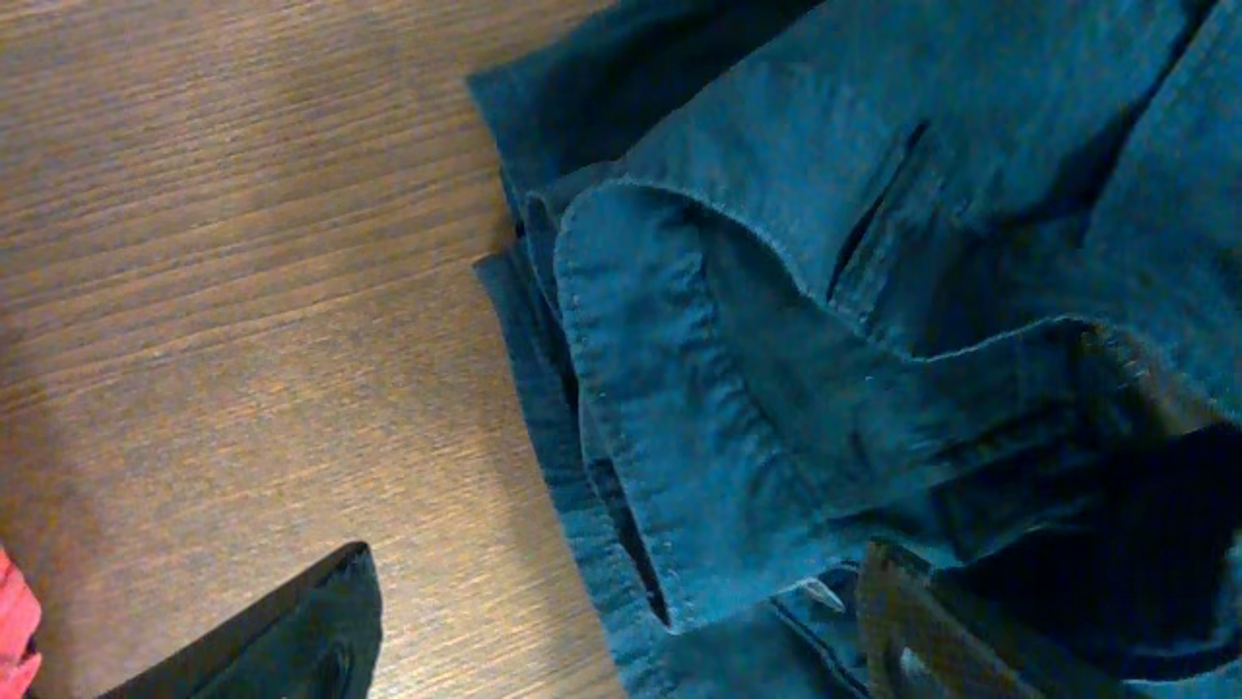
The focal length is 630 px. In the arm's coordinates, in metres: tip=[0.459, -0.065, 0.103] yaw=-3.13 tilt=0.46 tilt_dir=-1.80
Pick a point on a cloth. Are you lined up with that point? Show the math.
Cloth: at (864, 200)
Where the gripper would land: (580, 457)
Gap right in the picture: about 0.066 m
Gap up in the picture: about 0.070 m
Picture right, in the arm's axes = (cos(yaw), sin(yaw)) = (cos(-3.13), sin(-3.13)) = (-1.000, -0.012)
Picture up, in the arm's axes = (-sin(yaw), cos(yaw)) = (0.012, -1.000)
Move = gap right * picture right + gap up * picture up = 0.066 * (-1.000, -0.012) + 0.070 * (0.012, -1.000) = (-0.065, -0.071) m
New position = tip + move = (0.459, -0.065) + (-0.065, -0.071) = (0.394, -0.136) m
Distance to move = sqrt((-0.065)^2 + (-0.071)^2) = 0.096 m
Lined up (within 0.02 m)? 0.096 >= 0.02, so no
